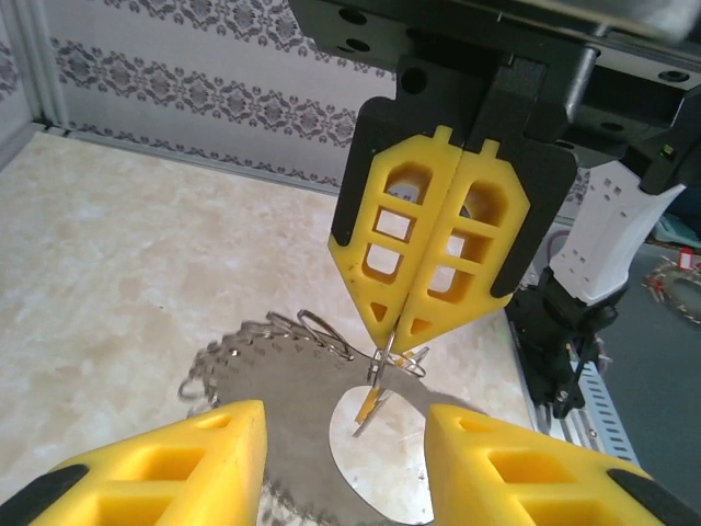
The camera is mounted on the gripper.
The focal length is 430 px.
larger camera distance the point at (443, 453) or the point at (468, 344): point at (468, 344)
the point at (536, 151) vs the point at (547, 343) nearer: point at (536, 151)
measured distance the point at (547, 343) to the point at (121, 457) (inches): 22.6
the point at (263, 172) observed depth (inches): 29.9
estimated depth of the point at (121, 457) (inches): 2.6
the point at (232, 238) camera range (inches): 23.1
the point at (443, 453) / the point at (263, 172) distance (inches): 28.6
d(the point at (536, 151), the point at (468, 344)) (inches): 19.6
